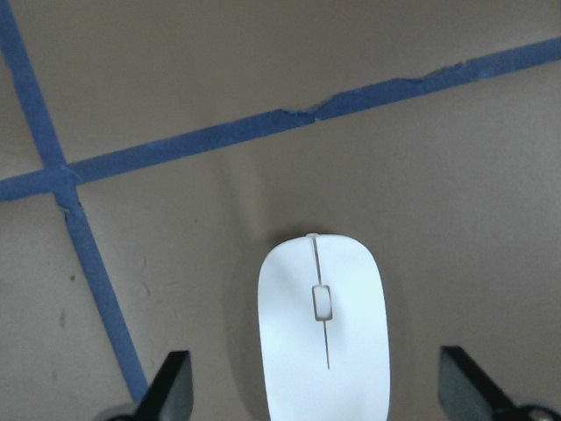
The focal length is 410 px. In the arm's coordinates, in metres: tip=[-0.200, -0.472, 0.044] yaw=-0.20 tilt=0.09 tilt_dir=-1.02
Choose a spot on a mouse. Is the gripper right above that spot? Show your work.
Mouse: pixel (322, 341)
Spot straight below the gripper: (305, 330)
Gap right in the picture ≈ 0.007 m
Gap up in the picture ≈ -0.007 m
Picture right, in the arm's axes = (cos(yaw), sin(yaw)) = (cos(-0.20), sin(-0.20)) = (0.980, -0.199)
Picture up, in the arm's axes = (-sin(yaw), cos(yaw)) = (0.199, 0.980)
Move = gap right × picture right + gap up × picture up = 0.007 × (0.980, -0.199) + (-0.007) × (0.199, 0.980) = (0.005, -0.008) m
Target = tip + move = (-0.200, -0.472) + (0.005, -0.008) = (-0.195, -0.480) m
Distance to move = √(0.005² + (-0.008)²) = 0.009 m
Lined up (within 0.02 m)? 0.009 < 0.02, so yes
